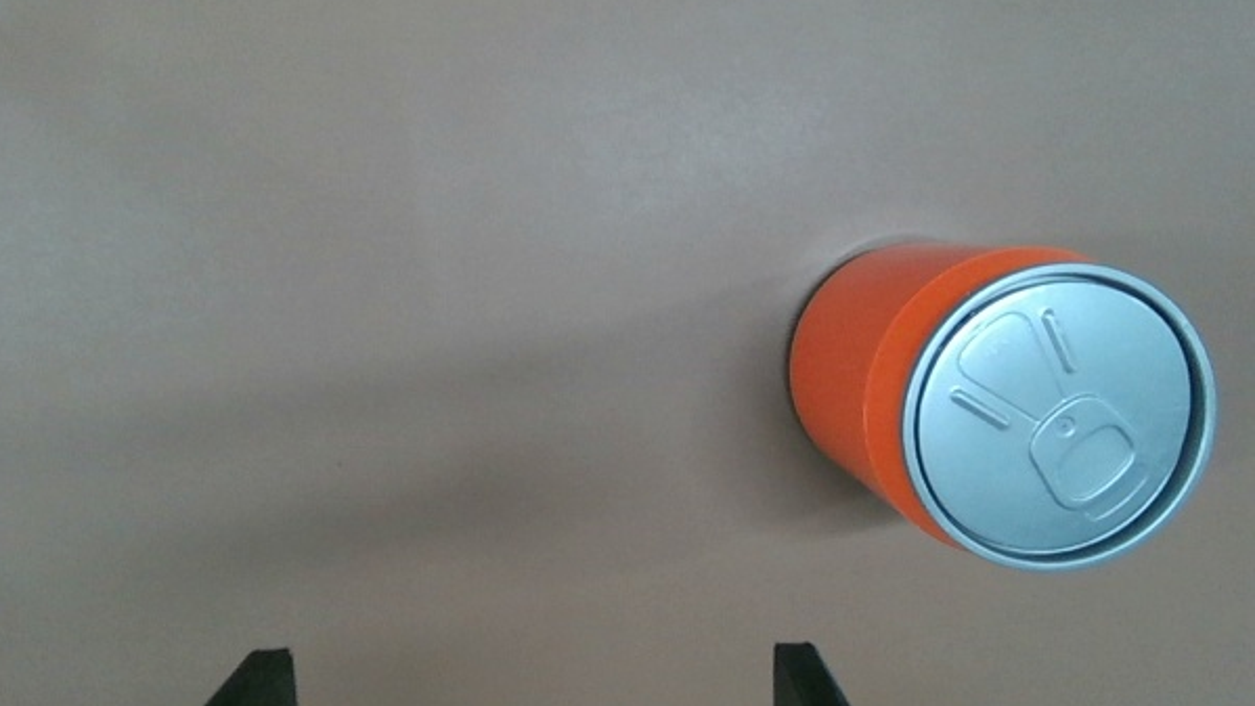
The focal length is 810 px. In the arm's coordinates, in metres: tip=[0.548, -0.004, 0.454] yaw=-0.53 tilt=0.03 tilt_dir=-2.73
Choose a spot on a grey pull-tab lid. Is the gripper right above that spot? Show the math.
Grey pull-tab lid: at (1061, 401)
Going straight down, the gripper lands at: (579, 356)
Gap right in the picture ≈ 0.255 m
Gap up in the picture ≈ 0.000 m
Picture right, in the arm's axes = (cos(yaw), sin(yaw)) = (cos(-0.53), sin(-0.53)) = (0.863, -0.506)
Picture up, in the arm's axes = (-sin(yaw), cos(yaw)) = (0.506, 0.863)
Move = gap right × picture right + gap up × picture up = 0.255 × (0.863, -0.506) + 0.000 × (0.506, 0.863) = (0.220, -0.129) m
New position = tip + move = (0.548, -0.004) + (0.220, -0.129) = (0.768, -0.133) m
Length of the move = √(0.220² + (-0.129)²) = 0.255 m
Lined up (within 0.02 m)? 0.255 ≥ 0.02, so no
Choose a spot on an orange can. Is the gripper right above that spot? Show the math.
Orange can: at (1019, 394)
Going straight down, the gripper lands at: (579, 356)
Gap right in the picture ≈ 0.233 m
Gap up in the picture ≈ 0.003 m
Picture right, in the arm's axes = (cos(yaw), sin(yaw)) = (cos(-0.53), sin(-0.53)) = (0.863, -0.506)
Picture up, in the arm's axes = (-sin(yaw), cos(yaw)) = (0.506, 0.863)
Move = gap right × picture right + gap up × picture up = 0.233 × (0.863, -0.506) + 0.003 × (0.506, 0.863) = (0.203, -0.115) m
New position = tip + move = (0.548, -0.004) + (0.203, -0.115) = (0.751, -0.119) m
Length of the move = √(0.203² + (-0.115)²) = 0.233 m
Lined up (within 0.02 m)? 0.233 ≥ 0.02, so no
